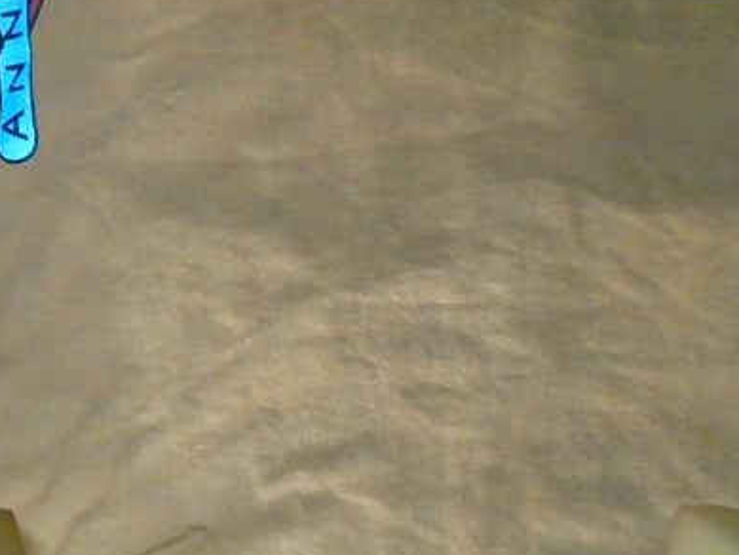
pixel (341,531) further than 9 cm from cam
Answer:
yes
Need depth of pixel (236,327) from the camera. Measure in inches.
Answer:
about 8.2 in
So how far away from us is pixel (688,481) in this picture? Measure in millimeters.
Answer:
about 169 mm
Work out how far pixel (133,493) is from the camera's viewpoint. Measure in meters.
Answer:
about 0.234 m
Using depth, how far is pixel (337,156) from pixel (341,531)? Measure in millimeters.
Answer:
about 102 mm
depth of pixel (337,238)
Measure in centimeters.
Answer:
about 19.2 cm
